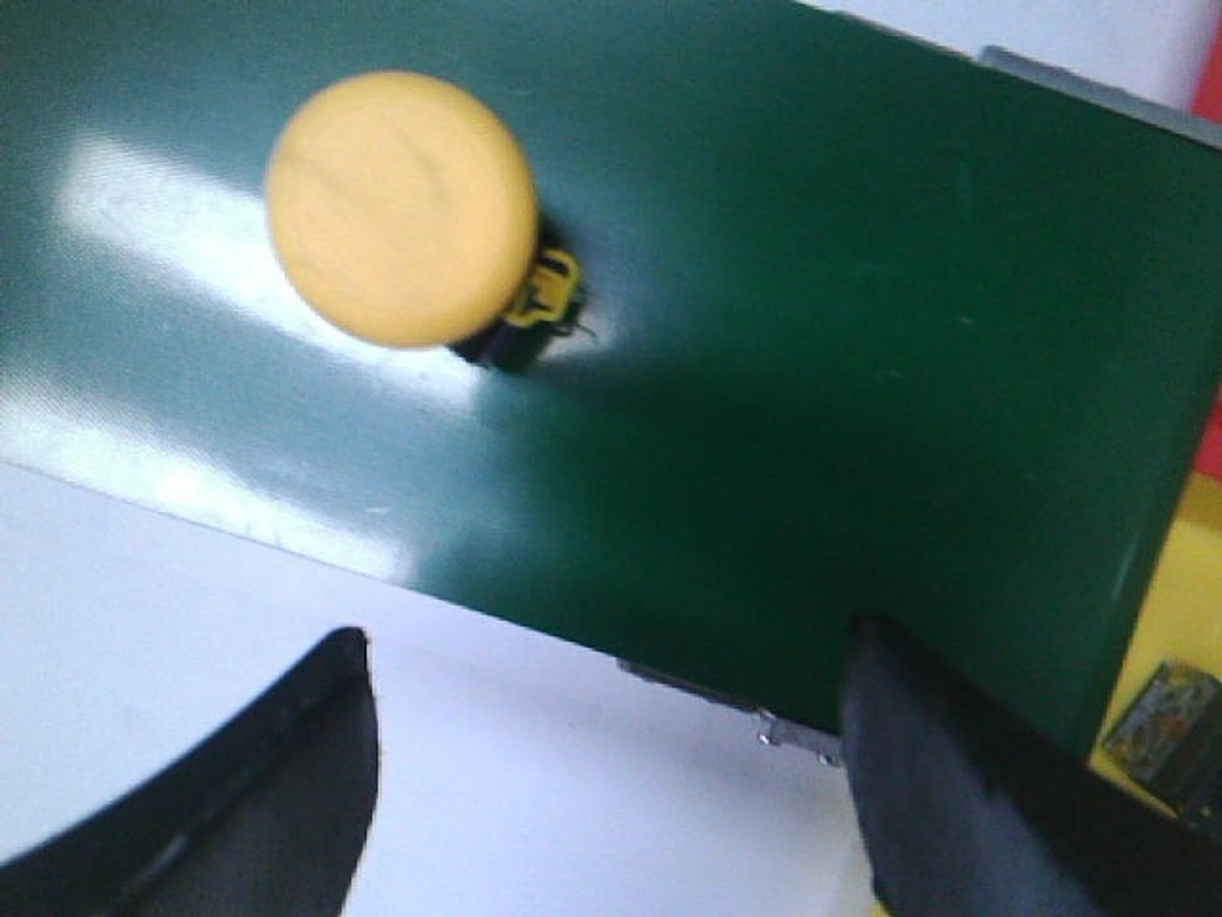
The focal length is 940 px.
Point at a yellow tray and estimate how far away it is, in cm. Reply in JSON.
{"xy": [1182, 595], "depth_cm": 28.3}
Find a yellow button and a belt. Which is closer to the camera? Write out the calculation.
Yellow button: at (398, 209), depth ≈ 14.0 cm
Belt: at (802, 383), depth ≈ 21.0 cm
Compare the depths: 14.0 < 21.0
Closer to the camera: yellow button
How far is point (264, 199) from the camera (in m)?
0.203
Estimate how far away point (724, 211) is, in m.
0.207
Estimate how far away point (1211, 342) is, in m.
0.212
